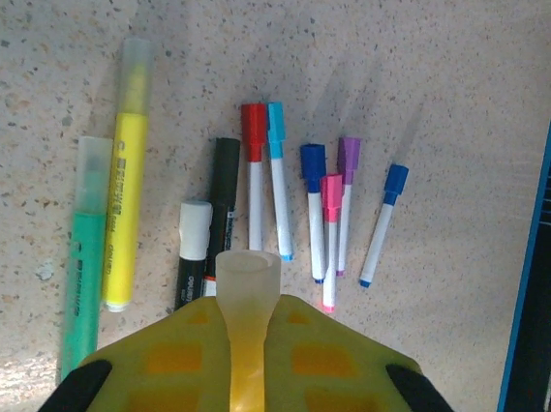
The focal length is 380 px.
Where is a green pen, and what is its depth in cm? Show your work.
Pixel: (84, 270)
Opposite edges: (70, 257), (103, 260)
Apparent size = √((103 - 70)² + (260 - 257)²) = 33 px
Actual size ≈ 1.5 cm
Distance from the camera = focal length · actual size / apparent size = 380 · 1.5 / 33 = 17.3 cm
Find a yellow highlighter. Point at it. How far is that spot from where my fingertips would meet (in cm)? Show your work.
Where the fingertips would meet: at (246, 321), depth ≈ 9.3 cm
Yellow highlighter: at (137, 68), depth ≈ 17.8 cm
Forward = object depth - fingertip depth = 17.8 - 9.3 = 8.5 cm
Right of the fingertips ≈ -5.1 cm
Down from the fingertips ≈ -8.9 cm
Distance = √(forward² + right² + down²) = √(8.5² + (-5.1)² + (-8.9)²) = 13.3 cm
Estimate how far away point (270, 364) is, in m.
0.06
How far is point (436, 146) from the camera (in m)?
0.37
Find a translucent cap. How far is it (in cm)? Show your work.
Pixel: (93, 149)
Opposite edges: (90, 213), (96, 137)
Apparent size = √((96 - 90)² + (213 - 137)²) = 76 px
Actual size ≈ 3.5 cm
Distance from the camera = focal length · actual size / apparent size = 380 · 3.5 / 76 = 17.5 cm
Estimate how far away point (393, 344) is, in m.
0.37
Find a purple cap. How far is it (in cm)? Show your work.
Pixel: (350, 145)
Opposite edges: (347, 184), (350, 138)
Apparent size = √((350 - 347)² + (184 - 138)²) = 46 px
Actual size ≈ 3.4 cm
Distance from the camera = focal length · actual size / apparent size = 380 · 3.4 / 46 = 28.1 cm
